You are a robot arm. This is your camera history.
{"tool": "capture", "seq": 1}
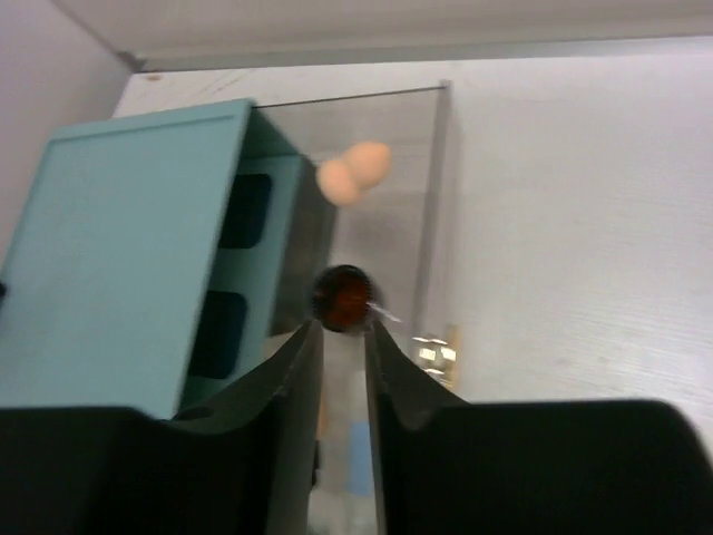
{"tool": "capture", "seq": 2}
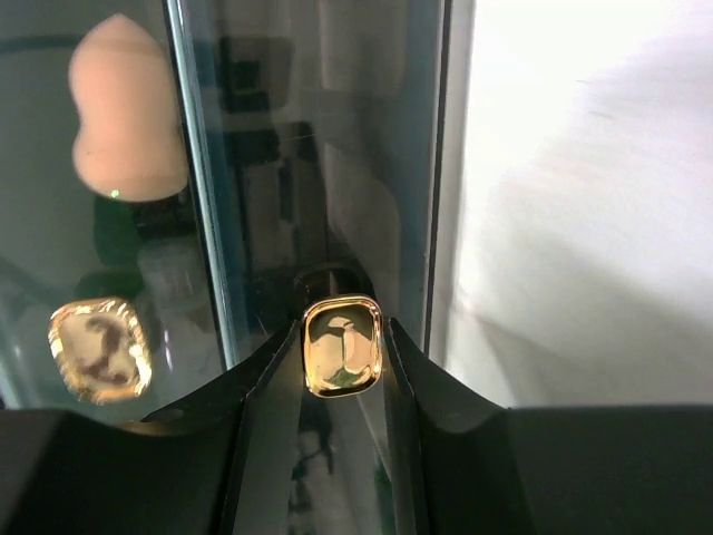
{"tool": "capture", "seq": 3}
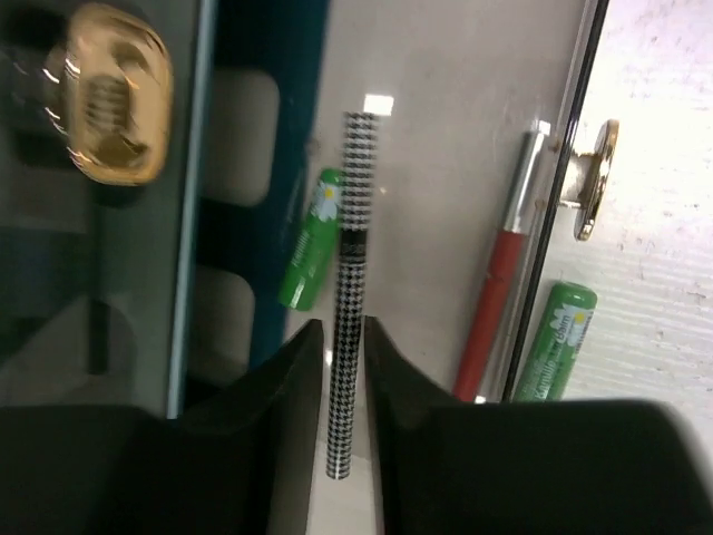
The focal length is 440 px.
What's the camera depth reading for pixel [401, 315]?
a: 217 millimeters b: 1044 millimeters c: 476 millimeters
a: 217 millimeters
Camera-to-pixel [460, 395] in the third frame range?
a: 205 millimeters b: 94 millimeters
a: 205 millimeters
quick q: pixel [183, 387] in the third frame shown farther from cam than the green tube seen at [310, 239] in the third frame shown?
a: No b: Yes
a: No
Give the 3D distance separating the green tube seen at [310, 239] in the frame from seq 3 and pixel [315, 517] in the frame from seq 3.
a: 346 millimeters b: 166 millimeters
b: 166 millimeters
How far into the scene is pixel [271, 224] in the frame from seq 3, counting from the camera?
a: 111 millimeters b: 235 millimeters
b: 235 millimeters
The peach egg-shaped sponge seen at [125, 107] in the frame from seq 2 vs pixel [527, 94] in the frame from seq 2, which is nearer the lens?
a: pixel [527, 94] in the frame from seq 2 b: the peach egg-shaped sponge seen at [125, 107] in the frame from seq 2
a: pixel [527, 94] in the frame from seq 2
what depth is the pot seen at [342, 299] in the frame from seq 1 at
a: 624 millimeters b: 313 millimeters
b: 313 millimeters
